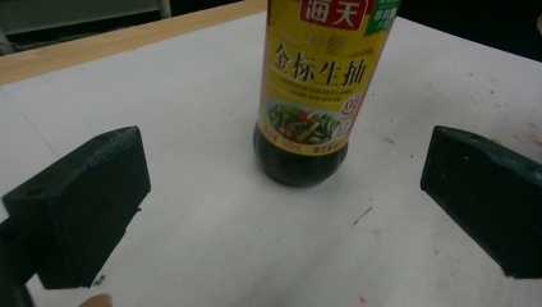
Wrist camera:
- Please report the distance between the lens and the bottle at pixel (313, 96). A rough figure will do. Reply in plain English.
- The bottle at pixel (313, 96) appears at a camera distance of 13 cm.
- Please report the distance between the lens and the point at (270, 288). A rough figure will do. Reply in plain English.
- The point at (270, 288) appears at a camera distance of 14 cm.
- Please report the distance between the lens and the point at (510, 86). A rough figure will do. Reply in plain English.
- The point at (510, 86) appears at a camera distance of 33 cm.
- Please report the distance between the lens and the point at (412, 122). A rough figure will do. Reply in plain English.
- The point at (412, 122) appears at a camera distance of 26 cm.
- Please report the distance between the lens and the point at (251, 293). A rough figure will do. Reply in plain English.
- The point at (251, 293) appears at a camera distance of 14 cm.
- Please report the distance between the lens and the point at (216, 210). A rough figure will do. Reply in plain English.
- The point at (216, 210) appears at a camera distance of 17 cm.
